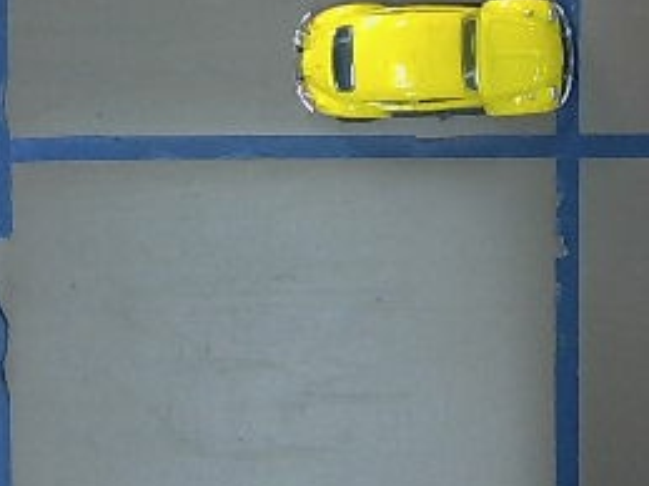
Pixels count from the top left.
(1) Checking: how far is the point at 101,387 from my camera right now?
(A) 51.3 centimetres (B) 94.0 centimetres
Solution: (A)
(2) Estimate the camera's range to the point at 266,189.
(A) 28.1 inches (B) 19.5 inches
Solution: (B)
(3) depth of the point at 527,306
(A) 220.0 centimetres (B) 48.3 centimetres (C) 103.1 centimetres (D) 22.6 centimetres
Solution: (B)
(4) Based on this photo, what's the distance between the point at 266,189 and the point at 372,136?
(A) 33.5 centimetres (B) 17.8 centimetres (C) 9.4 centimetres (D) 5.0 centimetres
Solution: (D)
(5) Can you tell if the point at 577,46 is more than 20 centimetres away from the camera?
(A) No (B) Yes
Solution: (B)
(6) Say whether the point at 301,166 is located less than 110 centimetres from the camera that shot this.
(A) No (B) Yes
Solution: (B)
